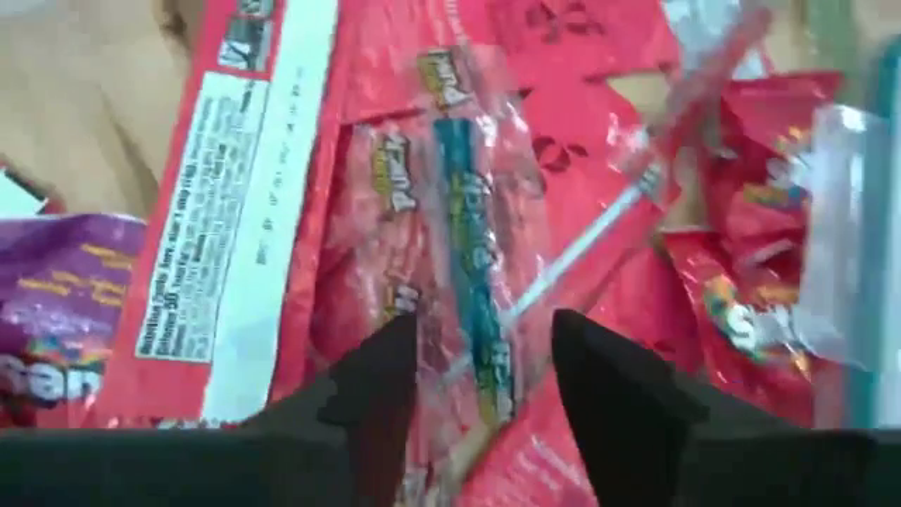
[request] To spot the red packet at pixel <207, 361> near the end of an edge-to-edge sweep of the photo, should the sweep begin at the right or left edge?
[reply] Right.
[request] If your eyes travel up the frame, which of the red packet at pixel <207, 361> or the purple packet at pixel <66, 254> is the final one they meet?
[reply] The purple packet.
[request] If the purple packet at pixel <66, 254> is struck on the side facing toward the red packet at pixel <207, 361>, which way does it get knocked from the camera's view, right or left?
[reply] Left.
